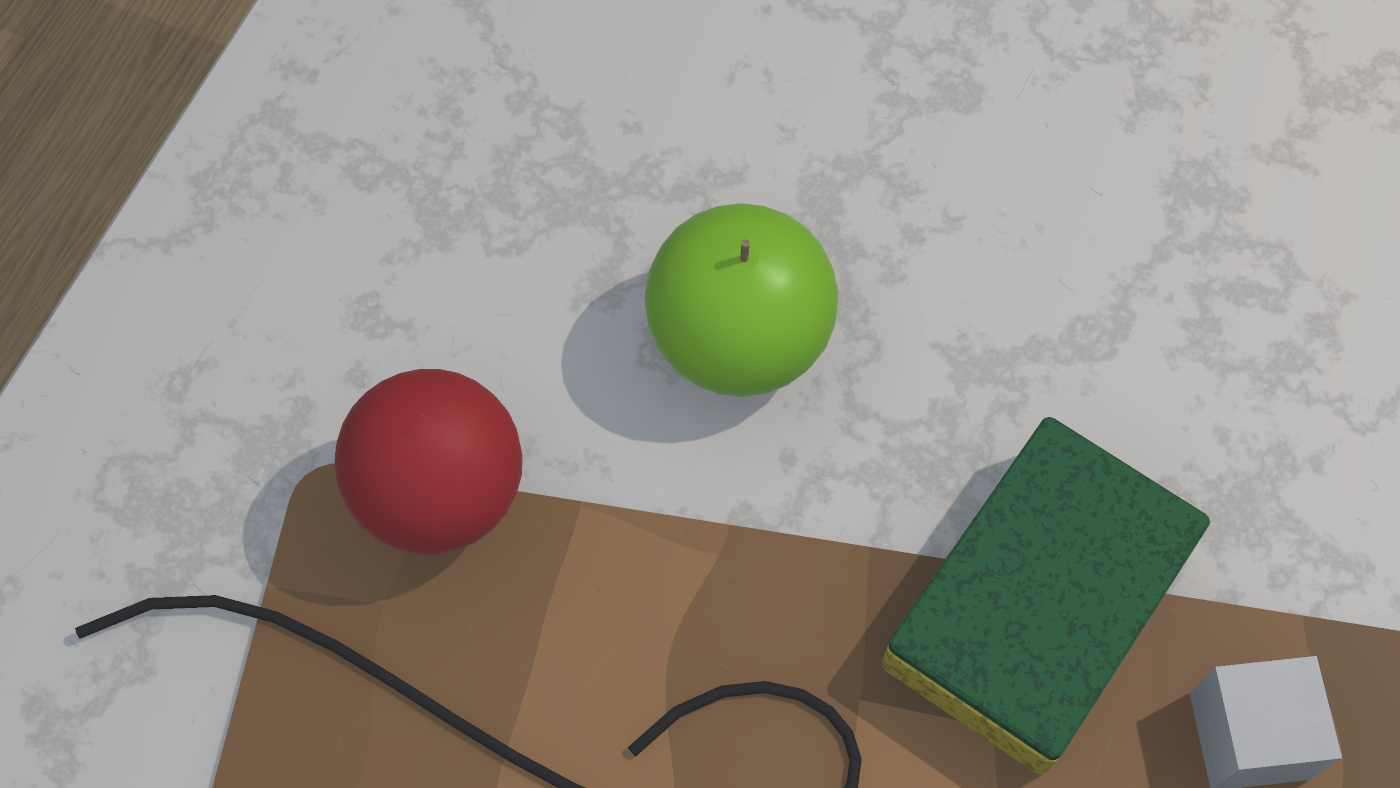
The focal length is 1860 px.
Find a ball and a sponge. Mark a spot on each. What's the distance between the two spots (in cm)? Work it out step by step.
Ball: at (428, 461), depth: about 54.0 cm
Sponge: at (1044, 594), depth: about 55.5 cm
Offset in the image plane: about 18.6 cm
Depth offset = 55.5 - 54.0 = 1.5 cm
Distance = sqrt(offset in the image plane^2 + depth offset^2) = sqrt(18.6^2 + 1.5^2) = 18.7 cm
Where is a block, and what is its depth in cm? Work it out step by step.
Position in the image: (1264, 723)
Edge pixels: (1199, 737), (1329, 708)
Size in the image = sqrt((1329 - 1199)^2 + (737 - 708)^2) = 133 px
Actual size: about 4.0 cm
Distance from the camera = focal length * actual size / size in the image = 1860 * 4.0 / 133 = 55.9 cm
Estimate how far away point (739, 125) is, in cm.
65.3
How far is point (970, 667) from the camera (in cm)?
54.6
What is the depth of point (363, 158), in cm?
64.5
